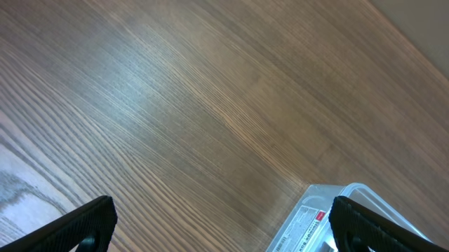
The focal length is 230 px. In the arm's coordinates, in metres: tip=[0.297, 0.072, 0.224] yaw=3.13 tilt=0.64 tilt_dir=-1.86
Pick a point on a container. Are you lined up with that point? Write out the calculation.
Container: pixel (304, 234)
Spot straight below the gripper: (190, 175)
Error right in the picture ≈ 0.134 m
Error up in the picture ≈ -0.066 m
Picture right, in the arm's axes = (cos(yaw), sin(yaw)) = (cos(3.13), sin(3.13)) = (-1.000, 0.012)
Picture up, in the arm's axes = (-sin(yaw), cos(yaw)) = (-0.012, -1.000)
Move = error right × picture right + error up × picture up = 0.134 × (-1.000, 0.012) + (-0.066) × (-0.012, -1.000) = (-0.133, 0.068) m
New position = tip + move = (0.297, 0.072) + (-0.133, 0.068) = (0.164, 0.140) m
Length of the move = √((-0.133)² + 0.068²) = 0.149 m
Lined up (within 0.02 m)? 0.149 ≥ 0.02, so no
